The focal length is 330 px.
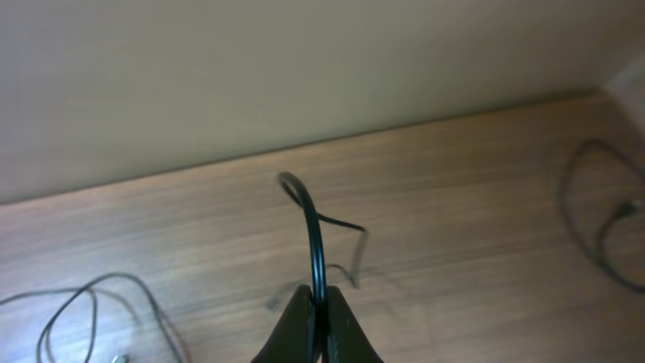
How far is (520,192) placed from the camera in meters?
0.524

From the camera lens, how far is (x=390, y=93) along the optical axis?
1.680ft

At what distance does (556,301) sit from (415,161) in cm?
27.9

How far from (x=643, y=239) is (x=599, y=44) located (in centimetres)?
30.9

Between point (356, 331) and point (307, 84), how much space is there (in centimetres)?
42.4

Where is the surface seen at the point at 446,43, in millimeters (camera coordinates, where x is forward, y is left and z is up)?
(447, -176, 188)

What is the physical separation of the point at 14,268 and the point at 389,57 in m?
0.619

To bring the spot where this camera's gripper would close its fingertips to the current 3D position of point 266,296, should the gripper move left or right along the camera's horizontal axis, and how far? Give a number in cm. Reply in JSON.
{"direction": "left", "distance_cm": 7.3}

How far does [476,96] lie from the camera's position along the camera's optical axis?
56.8 centimetres

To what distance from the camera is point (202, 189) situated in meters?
0.531

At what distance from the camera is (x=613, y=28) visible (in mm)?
493

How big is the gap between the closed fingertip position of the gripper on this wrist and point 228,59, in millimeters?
363

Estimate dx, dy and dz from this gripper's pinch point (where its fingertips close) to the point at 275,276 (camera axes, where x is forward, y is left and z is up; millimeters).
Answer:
(371, 62, -102)

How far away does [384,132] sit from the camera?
1.903 feet

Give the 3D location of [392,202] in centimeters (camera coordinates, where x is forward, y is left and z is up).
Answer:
(51.7, -11.6, -3.4)

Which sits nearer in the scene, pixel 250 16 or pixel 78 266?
pixel 250 16

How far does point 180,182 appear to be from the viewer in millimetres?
537

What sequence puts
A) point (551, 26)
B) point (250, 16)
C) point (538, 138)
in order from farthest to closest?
point (538, 138)
point (551, 26)
point (250, 16)

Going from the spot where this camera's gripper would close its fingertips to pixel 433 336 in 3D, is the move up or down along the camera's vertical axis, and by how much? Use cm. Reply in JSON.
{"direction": "down", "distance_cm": 17.0}

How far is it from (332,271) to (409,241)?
0.125 m

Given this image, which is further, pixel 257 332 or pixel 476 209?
pixel 476 209

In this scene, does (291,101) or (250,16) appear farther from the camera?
(291,101)

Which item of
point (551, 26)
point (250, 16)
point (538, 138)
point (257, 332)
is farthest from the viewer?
point (538, 138)

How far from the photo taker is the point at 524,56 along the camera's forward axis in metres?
0.507

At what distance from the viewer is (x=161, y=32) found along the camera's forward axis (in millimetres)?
342

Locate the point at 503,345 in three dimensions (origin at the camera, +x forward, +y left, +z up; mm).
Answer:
(422, -240, -214)
